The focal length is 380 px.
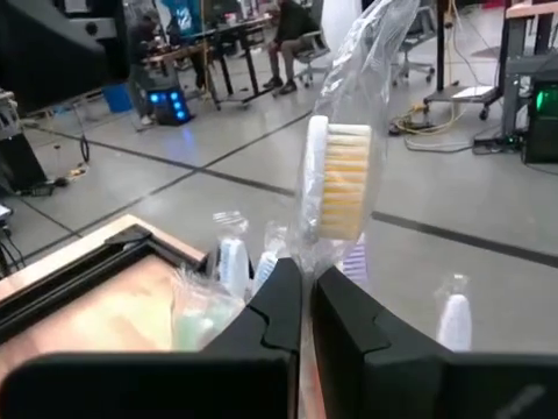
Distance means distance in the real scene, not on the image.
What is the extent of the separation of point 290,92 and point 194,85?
1421 mm

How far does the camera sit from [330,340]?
7.7cm

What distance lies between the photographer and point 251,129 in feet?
13.13

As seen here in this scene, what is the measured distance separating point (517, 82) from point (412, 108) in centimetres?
108.2

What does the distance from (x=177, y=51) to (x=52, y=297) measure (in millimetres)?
4907

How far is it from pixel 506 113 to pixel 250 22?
3.17 metres

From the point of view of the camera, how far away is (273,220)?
2.33m

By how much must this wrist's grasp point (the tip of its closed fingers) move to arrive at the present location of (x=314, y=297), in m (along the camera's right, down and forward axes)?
(0.001, 0.002, -0.020)

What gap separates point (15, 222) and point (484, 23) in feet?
17.93

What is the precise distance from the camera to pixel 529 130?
7.942 feet

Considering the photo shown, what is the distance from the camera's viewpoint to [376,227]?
210.3 centimetres

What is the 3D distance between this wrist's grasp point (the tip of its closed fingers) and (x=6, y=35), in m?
0.14

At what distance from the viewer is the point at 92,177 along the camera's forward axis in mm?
3597

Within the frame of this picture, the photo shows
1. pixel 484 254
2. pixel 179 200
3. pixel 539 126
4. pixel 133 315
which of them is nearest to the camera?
pixel 133 315

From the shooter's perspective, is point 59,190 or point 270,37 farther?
point 270,37

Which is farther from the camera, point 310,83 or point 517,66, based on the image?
point 310,83

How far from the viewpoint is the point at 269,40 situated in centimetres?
525.4

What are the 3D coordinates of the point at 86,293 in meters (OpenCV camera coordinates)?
(-0.272, 0.119, 0.524)

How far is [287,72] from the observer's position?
5.13 meters

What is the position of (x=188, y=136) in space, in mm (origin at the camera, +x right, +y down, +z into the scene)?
(-1010, -813, 4196)

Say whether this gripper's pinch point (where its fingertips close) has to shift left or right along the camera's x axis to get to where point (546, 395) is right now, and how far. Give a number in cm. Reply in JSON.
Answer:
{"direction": "right", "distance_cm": 1.7}

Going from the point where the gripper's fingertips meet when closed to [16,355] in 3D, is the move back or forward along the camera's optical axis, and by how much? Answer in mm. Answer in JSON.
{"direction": "forward", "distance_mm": 332}

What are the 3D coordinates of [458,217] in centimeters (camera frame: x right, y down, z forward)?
(96.8, 4.1, 205.7)

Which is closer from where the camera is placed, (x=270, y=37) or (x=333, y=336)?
(x=333, y=336)

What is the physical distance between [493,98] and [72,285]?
11.418ft

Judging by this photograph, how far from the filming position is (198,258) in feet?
1.71

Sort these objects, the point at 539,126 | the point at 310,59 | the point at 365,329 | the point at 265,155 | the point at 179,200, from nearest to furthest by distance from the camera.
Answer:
the point at 365,329, the point at 539,126, the point at 179,200, the point at 265,155, the point at 310,59
